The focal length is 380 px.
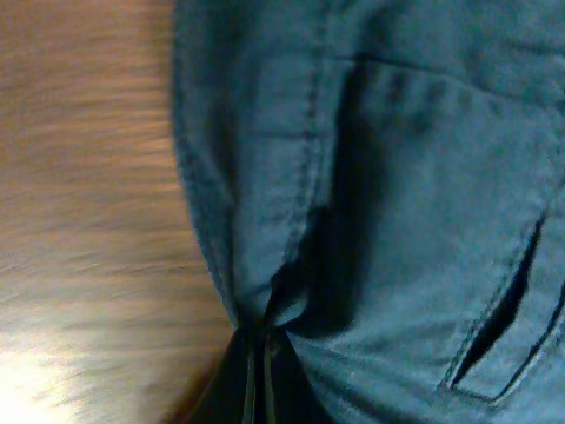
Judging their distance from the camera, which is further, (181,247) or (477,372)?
(477,372)

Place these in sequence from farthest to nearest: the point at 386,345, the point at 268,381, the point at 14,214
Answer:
the point at 386,345, the point at 14,214, the point at 268,381

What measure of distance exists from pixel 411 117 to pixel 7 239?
107 millimetres

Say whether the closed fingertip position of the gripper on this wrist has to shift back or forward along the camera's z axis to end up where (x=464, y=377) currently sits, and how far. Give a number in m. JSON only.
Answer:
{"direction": "forward", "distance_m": 0.027}

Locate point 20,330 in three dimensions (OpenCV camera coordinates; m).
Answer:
(-0.068, 0.031, 0.095)

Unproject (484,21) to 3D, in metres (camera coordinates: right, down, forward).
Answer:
(0.053, -0.050, 0.102)

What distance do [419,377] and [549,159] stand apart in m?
0.08

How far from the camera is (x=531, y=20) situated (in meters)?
0.10

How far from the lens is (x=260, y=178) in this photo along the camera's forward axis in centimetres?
9.6

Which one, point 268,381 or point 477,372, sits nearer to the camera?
point 268,381

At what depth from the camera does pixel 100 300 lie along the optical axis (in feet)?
0.32

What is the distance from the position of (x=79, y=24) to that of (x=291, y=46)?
0.157 ft

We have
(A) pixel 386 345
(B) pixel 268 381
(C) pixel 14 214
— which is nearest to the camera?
(B) pixel 268 381

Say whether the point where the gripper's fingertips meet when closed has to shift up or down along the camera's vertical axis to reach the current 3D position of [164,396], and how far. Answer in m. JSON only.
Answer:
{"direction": "down", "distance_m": 0.018}

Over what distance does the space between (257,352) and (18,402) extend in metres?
0.07

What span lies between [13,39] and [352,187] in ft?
0.28

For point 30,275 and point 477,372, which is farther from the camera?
point 477,372

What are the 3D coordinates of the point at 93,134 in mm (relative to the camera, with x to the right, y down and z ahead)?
(-44, -18, 87)

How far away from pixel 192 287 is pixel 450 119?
84 mm

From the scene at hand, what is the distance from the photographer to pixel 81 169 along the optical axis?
0.09 m

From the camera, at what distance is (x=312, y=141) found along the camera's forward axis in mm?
99

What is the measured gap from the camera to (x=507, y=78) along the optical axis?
10.9 cm

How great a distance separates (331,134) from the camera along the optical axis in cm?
10.1

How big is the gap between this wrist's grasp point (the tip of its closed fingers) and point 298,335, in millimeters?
14

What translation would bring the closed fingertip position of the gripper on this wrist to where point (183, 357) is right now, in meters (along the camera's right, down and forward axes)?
(-0.022, 0.006, 0.009)

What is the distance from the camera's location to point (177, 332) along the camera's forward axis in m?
0.10

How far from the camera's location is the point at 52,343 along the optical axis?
97 mm
